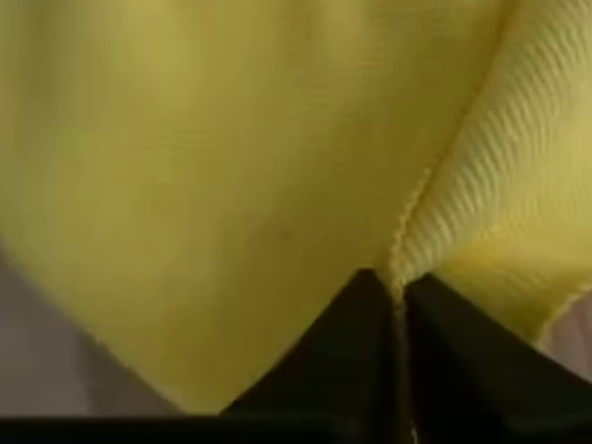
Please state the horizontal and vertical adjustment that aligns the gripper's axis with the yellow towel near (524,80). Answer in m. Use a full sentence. The in-plane displacement from the gripper axis to the yellow towel near (524,80) amounts to 0.024 m right and 0.037 m up.
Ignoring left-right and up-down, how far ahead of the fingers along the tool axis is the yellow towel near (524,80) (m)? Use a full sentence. Measured along the approach axis, the fingertips are short of the yellow towel near (524,80) by 0.014 m.
